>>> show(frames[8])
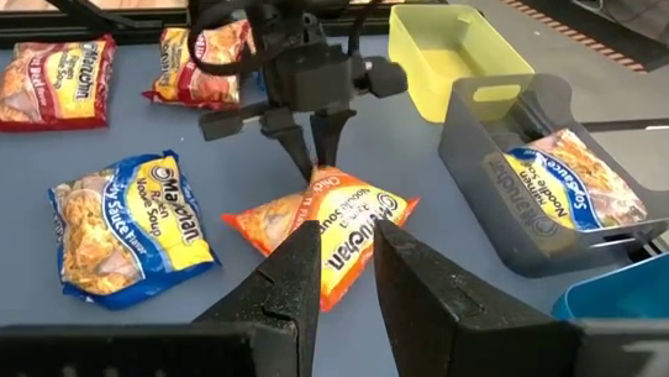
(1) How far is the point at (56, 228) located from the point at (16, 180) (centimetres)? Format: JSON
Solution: {"value_cm": 8.4}
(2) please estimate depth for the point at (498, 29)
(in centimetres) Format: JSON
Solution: {"value_cm": 256.8}
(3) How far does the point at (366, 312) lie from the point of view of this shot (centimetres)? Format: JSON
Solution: {"value_cm": 31.6}
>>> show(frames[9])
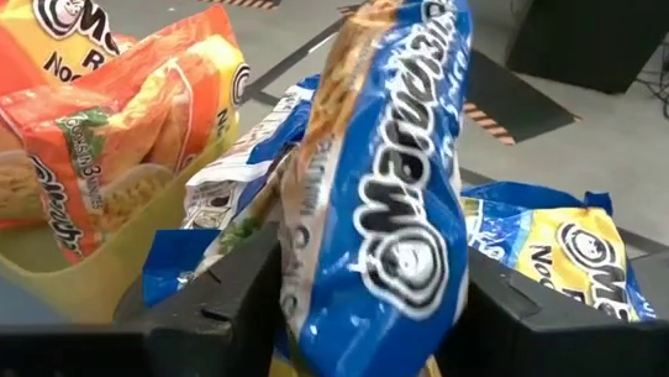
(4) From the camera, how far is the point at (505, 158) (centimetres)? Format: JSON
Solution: {"value_cm": 163.7}
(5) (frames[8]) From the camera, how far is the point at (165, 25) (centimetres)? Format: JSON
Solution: {"value_cm": 54.2}
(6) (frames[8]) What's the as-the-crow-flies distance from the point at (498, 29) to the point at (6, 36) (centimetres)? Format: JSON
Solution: {"value_cm": 268.0}
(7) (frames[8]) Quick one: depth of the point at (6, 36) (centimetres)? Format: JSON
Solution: {"value_cm": 48.4}
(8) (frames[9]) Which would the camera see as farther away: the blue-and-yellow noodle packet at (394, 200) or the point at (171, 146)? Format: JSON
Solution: {"value": "point at (171, 146)"}
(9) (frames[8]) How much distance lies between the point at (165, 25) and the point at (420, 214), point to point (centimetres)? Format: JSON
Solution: {"value_cm": 43.5}
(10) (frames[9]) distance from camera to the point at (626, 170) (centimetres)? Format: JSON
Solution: {"value_cm": 166.3}
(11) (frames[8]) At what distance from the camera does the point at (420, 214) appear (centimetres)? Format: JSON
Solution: {"value_cm": 38.8}
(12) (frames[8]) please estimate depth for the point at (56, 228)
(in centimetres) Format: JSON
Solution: {"value_cm": 32.6}
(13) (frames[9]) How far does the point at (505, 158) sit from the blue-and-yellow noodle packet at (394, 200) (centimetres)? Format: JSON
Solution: {"value_cm": 171.2}
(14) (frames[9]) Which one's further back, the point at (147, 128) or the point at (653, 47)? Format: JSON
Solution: {"value": "point at (653, 47)"}
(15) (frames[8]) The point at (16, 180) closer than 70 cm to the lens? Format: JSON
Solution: {"value": true}
